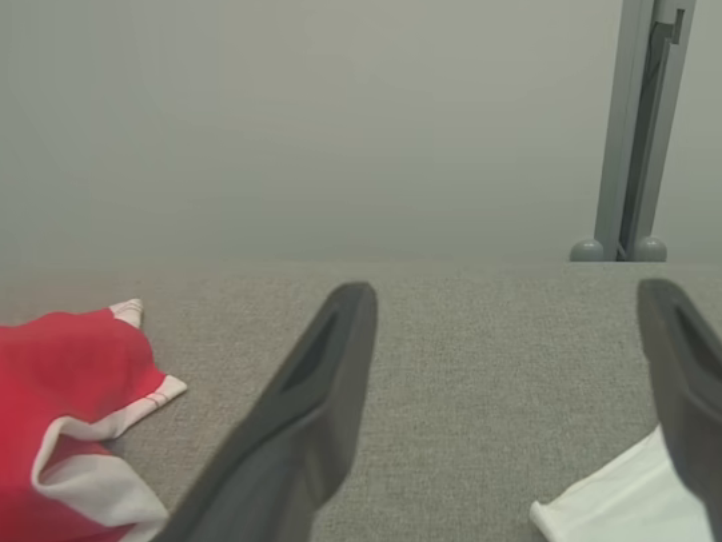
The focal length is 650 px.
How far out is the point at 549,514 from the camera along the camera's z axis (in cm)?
23.9

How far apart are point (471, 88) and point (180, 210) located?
0.359m

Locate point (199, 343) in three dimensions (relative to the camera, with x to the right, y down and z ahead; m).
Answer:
(-0.088, 0.041, 0.402)

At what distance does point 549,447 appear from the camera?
28.9cm

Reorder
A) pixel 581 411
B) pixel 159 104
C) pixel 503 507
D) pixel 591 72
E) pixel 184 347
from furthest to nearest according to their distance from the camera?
pixel 159 104 > pixel 591 72 > pixel 184 347 > pixel 581 411 > pixel 503 507

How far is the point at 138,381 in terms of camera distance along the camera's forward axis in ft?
1.171

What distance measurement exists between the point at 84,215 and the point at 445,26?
467mm

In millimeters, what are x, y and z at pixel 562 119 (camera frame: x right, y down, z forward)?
(211, -162, 667)

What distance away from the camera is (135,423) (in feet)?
1.124

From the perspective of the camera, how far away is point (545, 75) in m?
0.647

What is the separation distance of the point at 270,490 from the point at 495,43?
0.635m

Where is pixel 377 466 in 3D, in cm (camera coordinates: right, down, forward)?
(0.8, 8.6, 29.4)

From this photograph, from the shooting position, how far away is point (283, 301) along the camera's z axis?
17.36 inches

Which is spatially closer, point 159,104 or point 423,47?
point 423,47

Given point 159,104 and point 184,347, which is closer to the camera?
point 184,347

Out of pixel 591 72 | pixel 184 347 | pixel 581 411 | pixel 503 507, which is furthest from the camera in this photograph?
pixel 591 72

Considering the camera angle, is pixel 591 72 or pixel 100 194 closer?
pixel 591 72

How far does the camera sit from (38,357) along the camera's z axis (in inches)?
11.91

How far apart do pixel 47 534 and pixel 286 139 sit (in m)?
0.540

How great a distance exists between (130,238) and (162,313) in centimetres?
42.3

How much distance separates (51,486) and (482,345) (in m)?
0.211

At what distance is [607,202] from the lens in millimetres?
712

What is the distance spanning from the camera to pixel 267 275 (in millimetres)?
481
